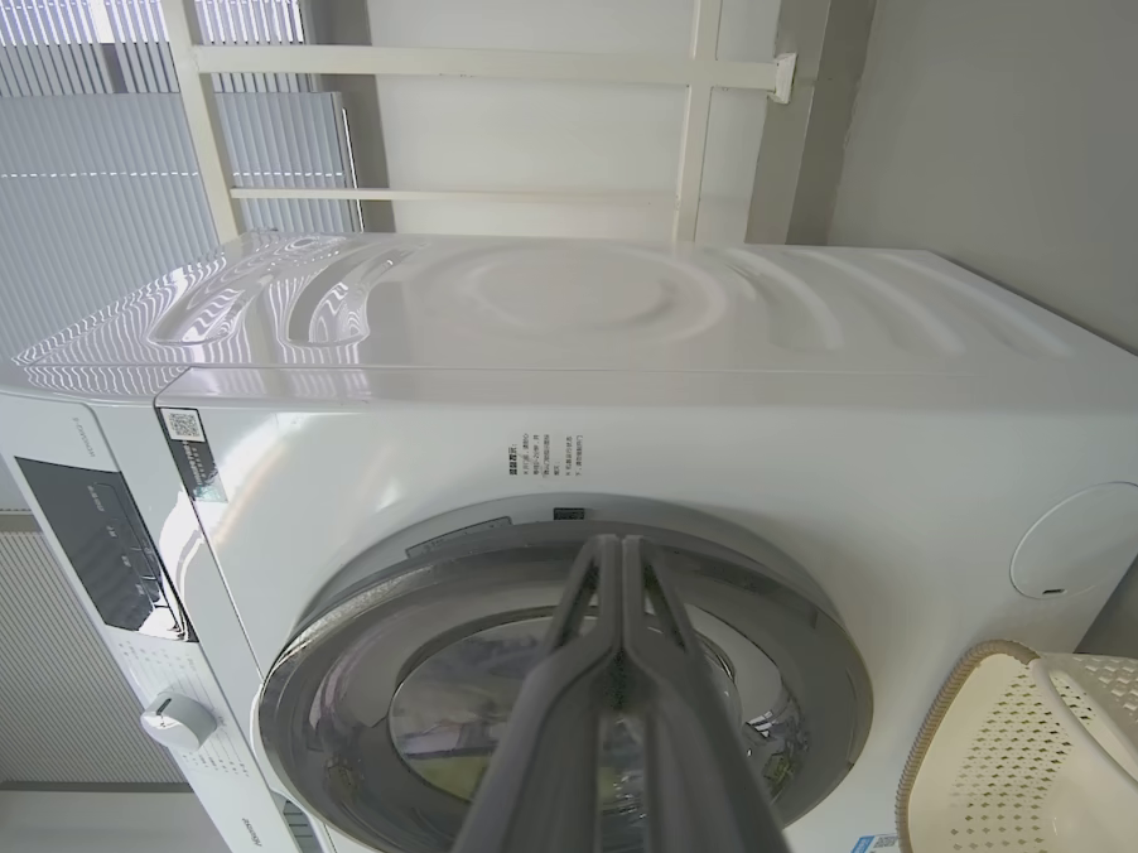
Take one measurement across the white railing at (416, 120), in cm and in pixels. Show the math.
Real size ≈ 74.7 cm
Endpoints: (187, 120), (708, 120)
Size in pixels = 708 − 187 = 521 px
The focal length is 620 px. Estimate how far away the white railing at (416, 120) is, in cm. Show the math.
Distance = focal length × real size ÷ size in pixels = 620 × 74.7 ÷ 521 = 88.9 cm
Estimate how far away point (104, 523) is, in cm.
36.4
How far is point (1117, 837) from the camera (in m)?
0.489
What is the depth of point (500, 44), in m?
0.889
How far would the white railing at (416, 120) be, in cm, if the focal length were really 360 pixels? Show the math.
Distance = focal length × real size ÷ size in pixels = 360 × 74.7 ÷ 521 = 51.6 cm
